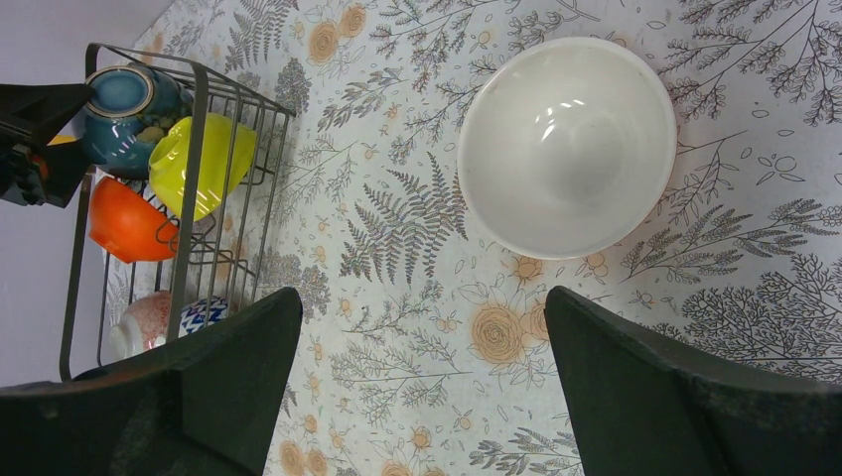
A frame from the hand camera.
Prompt: If this image were split down the middle into two tiles, which tile would lack the orange bowl at (127, 220), left or right?
1: right 2: left
Response: 1

Prompt: Would the centre of the photo get closer to the orange bowl at (127, 220) if the orange bowl at (127, 220) were nudged slightly leftward?
1: yes 2: no
Response: 2

